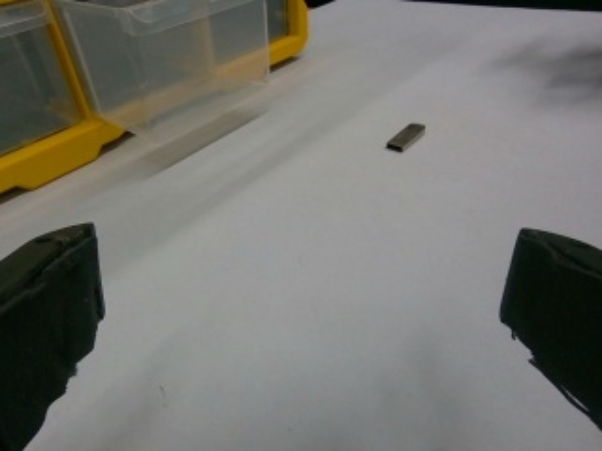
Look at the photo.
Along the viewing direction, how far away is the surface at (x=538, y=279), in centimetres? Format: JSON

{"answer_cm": 8.1}

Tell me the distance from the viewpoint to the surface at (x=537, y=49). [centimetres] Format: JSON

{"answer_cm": 42.3}

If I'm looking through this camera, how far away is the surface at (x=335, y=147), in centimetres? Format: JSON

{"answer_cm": 29.0}

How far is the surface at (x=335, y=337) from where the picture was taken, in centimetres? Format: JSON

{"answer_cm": 16.8}

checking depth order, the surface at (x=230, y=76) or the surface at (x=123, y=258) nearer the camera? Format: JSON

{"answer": "surface at (x=123, y=258)"}

